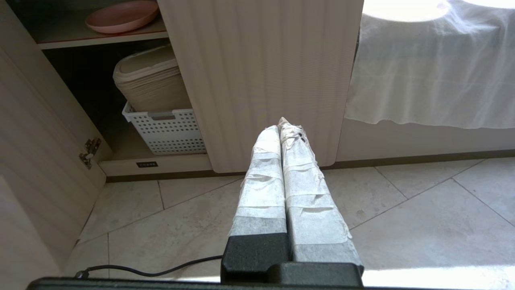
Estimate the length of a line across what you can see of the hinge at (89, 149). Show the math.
True span ~ 9.1 cm
Opposite edges: (84, 163), (94, 138)
Span in the image = sqrt((94 - 84)**2 + (163 - 138)**2) = 27 px
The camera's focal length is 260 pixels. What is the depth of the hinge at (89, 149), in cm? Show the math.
Depth = focal length * true span / span in the image = 260 * 9.1 / 27 = 87.6 cm
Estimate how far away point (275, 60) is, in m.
0.594
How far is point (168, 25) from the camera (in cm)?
52.8
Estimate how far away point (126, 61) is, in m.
0.761
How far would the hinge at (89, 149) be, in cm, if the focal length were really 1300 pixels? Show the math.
Depth = focal length * true span / span in the image = 1300 * 9.1 / 27 = 438.1 cm
